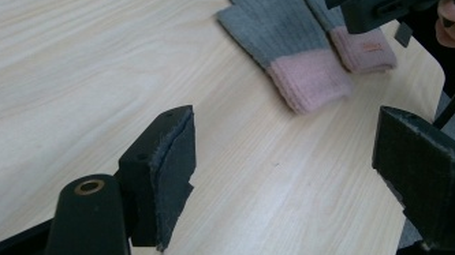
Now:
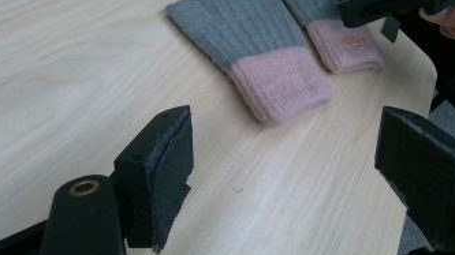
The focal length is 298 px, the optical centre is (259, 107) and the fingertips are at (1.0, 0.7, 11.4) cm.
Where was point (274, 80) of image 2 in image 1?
[304, 76]
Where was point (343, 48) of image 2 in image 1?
[361, 51]
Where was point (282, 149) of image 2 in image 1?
[310, 133]
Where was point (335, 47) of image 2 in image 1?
[354, 50]
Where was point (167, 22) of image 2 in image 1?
[217, 25]
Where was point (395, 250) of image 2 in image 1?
[398, 235]
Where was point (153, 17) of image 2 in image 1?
[206, 20]
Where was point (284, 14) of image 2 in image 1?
[311, 20]
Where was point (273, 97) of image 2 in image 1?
[304, 90]
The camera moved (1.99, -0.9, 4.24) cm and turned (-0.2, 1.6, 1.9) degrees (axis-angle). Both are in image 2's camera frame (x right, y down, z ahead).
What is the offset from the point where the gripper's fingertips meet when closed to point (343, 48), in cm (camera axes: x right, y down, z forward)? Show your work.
In image 1: (361, 51)
Lens distortion: small
Corrected for the turn = (361, 51) rotated by (0.2, -1.6, -1.9) degrees = (350, 47)
Disparity in x = 350 - 343 = 7 px, too small to triangulate
Depth ≈ 26.7 cm
Right of the camera = (x - centre x) × depth / focal length = (343 - 259) × 26.7 / 298 = 7.5 cm
Down from the camera = (y - centre y) × depth / focal length = (48 - 107) × 26.7 / 298 = -5.3 cm
Offset = (right, down, depth) - fingertips = (7.5, -5.3, 26.7) - (1.0, 0.7, 11.4) = (6.5, -6.0, 15.3) cm
If I closed now, would that point be between the fingertips? no
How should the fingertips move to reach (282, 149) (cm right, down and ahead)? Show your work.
In image 1: (310, 133)
Lens distortion: small
Corrected for the turn = (310, 133) rotated by (0.2, -1.6, -1.9) degrees = (302, 130)
Disparity in x = 302 - 282 = 20 px
Pixels from centre = 302 - 259 = 43 px
Depth = (focal length × move right - pixels from centre × move ahead) / disparity = (298 × 1.99 - 43 × 4.24) / 20 = (593.02 - 182.32) / 20 = 410.7 / 20 = 20.5 cm
Right of the camera = (x - centre x) × depth / focal length = (282 - 259) × 20.5 / 298 = 1.6 cm
Down from the camera = (y - centre y) × depth / focal length = (149 - 107) × 20.5 / 298 = 2.9 cm
Offset = (right, down, depth) - fingertips = (1.6, 2.9, 20.5) - (1.0, 0.7, 11.4) = (0.6, 2.2, 9.1) cm
If I closed now, would that point be between the fingertips? no
